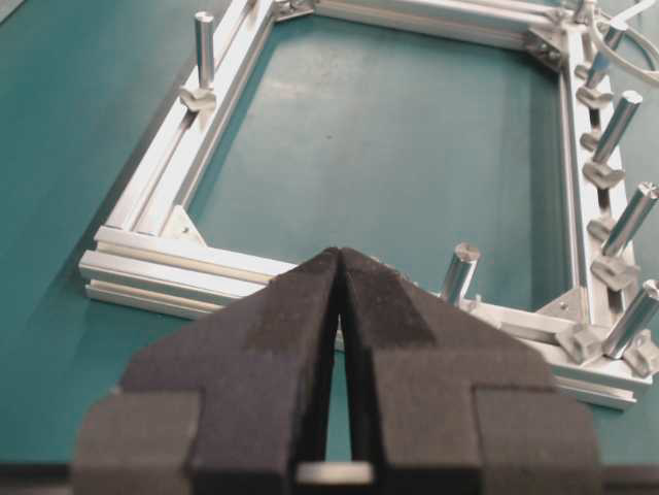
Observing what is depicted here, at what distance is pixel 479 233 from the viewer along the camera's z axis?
424mm

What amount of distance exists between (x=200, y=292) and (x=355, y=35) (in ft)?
1.048

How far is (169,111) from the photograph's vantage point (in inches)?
18.98

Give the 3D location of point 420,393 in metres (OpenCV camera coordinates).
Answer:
(0.012, 0.017, 0.075)

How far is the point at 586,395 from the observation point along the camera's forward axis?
1.121 feet

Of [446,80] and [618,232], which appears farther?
[446,80]

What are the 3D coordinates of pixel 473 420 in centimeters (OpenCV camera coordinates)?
(1.7, 1.9, 7.1)

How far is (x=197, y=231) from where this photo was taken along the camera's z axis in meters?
0.379

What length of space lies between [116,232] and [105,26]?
268 millimetres

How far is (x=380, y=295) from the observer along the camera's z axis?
0.110m

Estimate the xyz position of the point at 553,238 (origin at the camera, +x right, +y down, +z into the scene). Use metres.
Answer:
(0.153, -0.003, 0.426)

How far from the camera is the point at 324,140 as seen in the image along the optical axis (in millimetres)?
473

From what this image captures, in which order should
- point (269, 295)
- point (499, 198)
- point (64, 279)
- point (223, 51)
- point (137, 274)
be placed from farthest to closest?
point (223, 51) > point (499, 198) > point (64, 279) > point (137, 274) > point (269, 295)

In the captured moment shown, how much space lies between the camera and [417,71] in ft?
1.775

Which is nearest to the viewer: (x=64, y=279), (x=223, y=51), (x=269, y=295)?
(x=269, y=295)

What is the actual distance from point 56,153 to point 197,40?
123 mm

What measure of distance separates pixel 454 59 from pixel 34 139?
13.41 inches

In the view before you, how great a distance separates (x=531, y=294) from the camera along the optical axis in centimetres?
39.4

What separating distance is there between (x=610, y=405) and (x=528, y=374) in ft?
1.006

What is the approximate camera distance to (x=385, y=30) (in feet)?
1.905

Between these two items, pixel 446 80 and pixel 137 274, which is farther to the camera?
pixel 446 80

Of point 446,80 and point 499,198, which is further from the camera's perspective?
point 446,80

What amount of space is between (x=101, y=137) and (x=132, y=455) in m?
0.422
